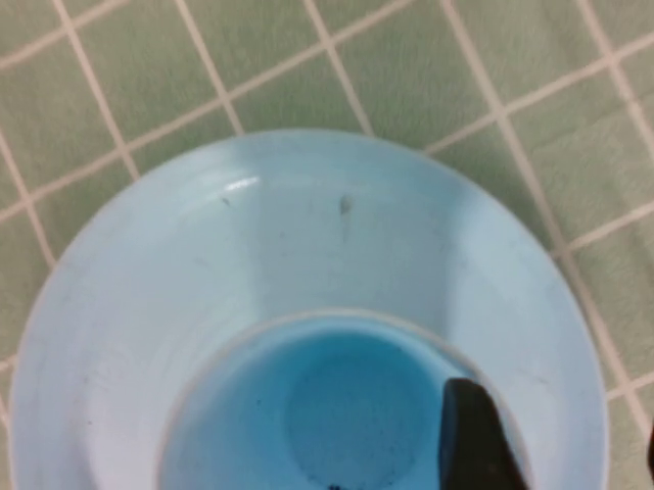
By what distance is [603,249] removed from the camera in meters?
0.201

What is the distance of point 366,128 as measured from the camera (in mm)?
212

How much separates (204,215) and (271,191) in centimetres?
2.4

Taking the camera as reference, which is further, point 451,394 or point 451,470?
point 451,394

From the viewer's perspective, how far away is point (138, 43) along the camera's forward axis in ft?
0.734

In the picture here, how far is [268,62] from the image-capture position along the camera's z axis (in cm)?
21.6

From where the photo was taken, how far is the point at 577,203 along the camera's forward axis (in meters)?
0.202

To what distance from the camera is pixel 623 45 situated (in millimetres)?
202

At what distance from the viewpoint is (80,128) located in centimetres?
22.5

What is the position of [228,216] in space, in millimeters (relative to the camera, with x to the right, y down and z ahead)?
(-30, -12, 207)

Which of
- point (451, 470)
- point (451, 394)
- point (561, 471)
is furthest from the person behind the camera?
point (561, 471)

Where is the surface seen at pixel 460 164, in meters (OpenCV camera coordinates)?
(0.047, -0.029, 0.206)

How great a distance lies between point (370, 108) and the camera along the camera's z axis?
0.211 metres

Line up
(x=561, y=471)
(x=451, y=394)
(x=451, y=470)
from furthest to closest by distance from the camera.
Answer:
1. (x=561, y=471)
2. (x=451, y=394)
3. (x=451, y=470)

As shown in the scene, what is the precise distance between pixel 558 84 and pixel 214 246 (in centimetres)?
12.6

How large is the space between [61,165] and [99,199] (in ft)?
0.063

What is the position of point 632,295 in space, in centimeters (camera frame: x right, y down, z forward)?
(10.0, 1.4, 20.0)

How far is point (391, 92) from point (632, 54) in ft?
0.255

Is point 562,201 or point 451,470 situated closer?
point 451,470

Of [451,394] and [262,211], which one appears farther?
[262,211]

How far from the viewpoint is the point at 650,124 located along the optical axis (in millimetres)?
201

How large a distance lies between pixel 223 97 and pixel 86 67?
0.053 metres
